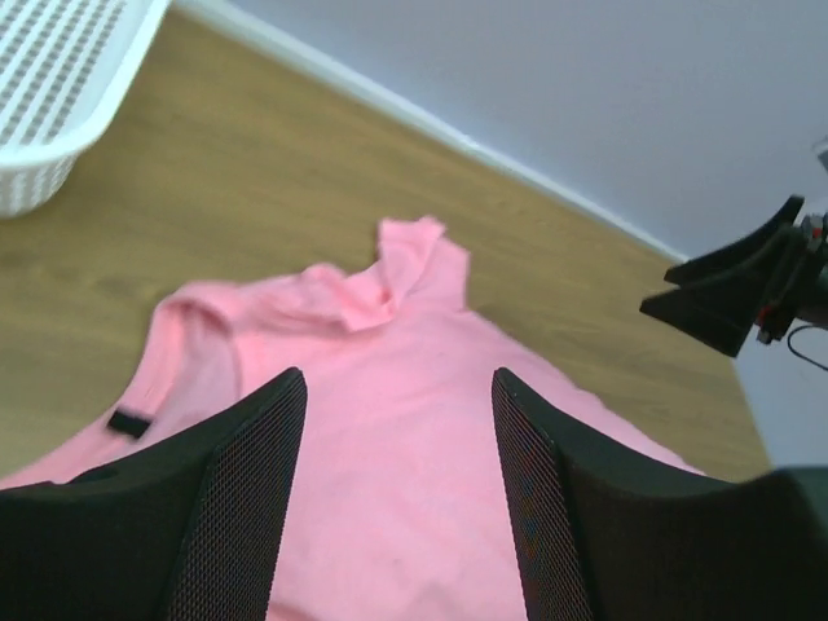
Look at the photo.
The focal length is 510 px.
Centering the tool tip on the pink cloth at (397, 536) calls for a sideways translation of 0.9 centimeters to the left.
Relative to the camera, the pink cloth sits at a depth of 36.6 centimeters.
